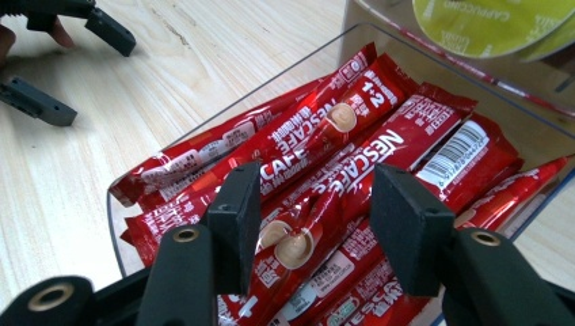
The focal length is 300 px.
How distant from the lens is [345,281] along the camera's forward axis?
103mm

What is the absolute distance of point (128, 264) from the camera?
114mm

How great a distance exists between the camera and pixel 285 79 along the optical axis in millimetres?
261

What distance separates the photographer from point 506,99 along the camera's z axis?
0.12 meters

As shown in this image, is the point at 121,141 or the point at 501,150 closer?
the point at 501,150

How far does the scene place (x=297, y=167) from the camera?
0.12 metres

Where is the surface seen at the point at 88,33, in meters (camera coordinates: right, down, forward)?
(-0.211, -0.138, 0.312)

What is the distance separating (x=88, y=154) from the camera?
21.6 centimetres

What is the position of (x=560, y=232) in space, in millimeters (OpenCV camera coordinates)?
(171, 44, 183)

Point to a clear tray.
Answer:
(204, 128)

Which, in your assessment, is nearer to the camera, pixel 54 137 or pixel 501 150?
pixel 501 150

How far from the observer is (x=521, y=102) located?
112 millimetres

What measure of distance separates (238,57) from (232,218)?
253 millimetres

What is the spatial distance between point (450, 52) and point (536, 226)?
0.474 feet

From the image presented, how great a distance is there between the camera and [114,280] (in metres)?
0.16

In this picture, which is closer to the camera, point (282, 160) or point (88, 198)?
point (282, 160)

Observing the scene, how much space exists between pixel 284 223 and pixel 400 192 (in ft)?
0.18

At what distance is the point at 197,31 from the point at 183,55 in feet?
0.14
